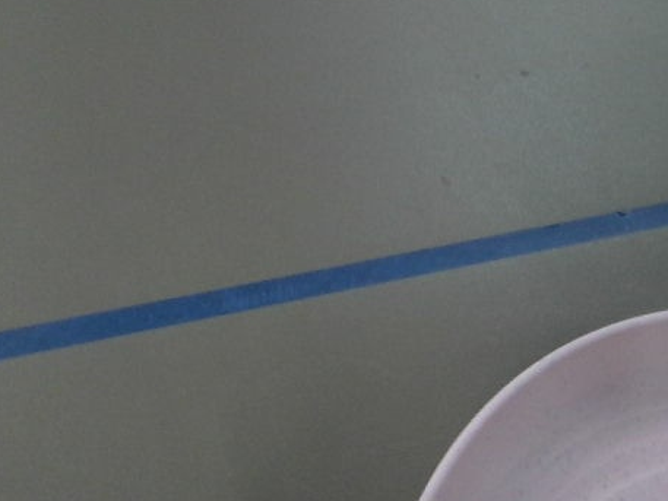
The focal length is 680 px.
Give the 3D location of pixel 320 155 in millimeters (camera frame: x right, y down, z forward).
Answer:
(-5, -36, 260)

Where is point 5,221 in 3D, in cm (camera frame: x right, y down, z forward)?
(-11.3, -1.0, 23.6)

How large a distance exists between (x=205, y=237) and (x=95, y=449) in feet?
0.259

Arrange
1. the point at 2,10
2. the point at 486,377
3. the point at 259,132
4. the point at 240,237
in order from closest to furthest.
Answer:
the point at 486,377 → the point at 240,237 → the point at 259,132 → the point at 2,10

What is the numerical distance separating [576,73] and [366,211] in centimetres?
11.8

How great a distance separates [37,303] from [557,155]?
0.197 meters

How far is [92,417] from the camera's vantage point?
20.2 centimetres

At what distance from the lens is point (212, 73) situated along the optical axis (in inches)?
10.95

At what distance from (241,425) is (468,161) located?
5.22 inches

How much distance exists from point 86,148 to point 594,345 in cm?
18.8

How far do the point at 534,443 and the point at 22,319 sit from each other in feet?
0.528

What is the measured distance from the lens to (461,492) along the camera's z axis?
17.1cm

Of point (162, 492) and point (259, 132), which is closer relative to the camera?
point (162, 492)

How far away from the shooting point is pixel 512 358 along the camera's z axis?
0.221 meters

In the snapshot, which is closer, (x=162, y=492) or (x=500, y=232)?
(x=162, y=492)

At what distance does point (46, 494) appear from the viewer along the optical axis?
190mm

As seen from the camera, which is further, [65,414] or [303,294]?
[303,294]

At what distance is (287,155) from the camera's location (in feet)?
0.850

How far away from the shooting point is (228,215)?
0.243m

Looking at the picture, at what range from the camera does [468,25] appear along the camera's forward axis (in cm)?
30.3

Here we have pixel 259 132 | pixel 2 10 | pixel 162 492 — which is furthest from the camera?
pixel 2 10

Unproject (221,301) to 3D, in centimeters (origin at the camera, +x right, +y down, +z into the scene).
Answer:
(-3.7, 1.7, 22.5)

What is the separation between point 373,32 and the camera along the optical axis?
0.297 m
